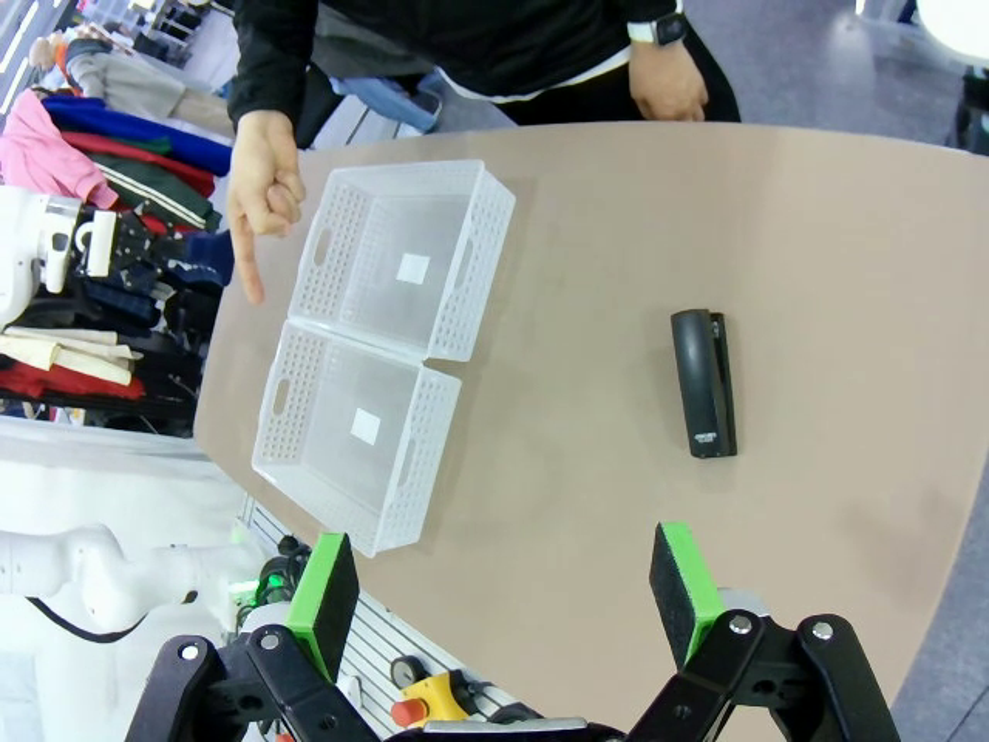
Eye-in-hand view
[request] Report the longest visible dimension of the stapler.
[reply] ~113 mm
